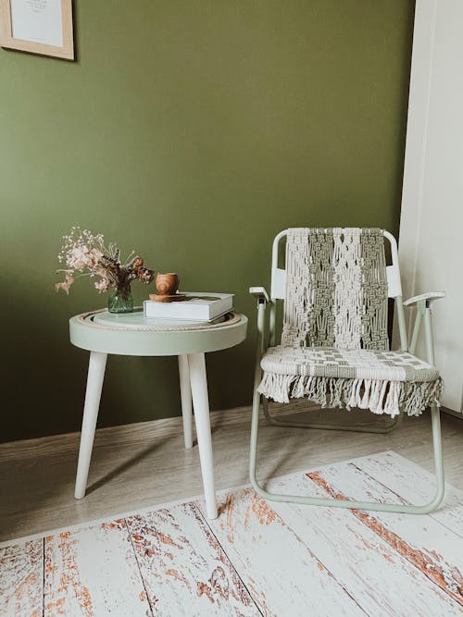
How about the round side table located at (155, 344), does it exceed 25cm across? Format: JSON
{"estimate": true}
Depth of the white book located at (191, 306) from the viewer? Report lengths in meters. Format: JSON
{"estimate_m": 1.587}
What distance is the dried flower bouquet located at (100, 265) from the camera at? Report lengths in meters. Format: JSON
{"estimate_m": 1.639}
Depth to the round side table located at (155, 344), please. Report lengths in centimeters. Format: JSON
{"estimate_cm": 146.6}
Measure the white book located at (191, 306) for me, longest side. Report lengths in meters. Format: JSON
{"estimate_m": 0.246}
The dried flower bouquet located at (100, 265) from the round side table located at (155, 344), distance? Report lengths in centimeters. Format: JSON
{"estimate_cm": 32.6}
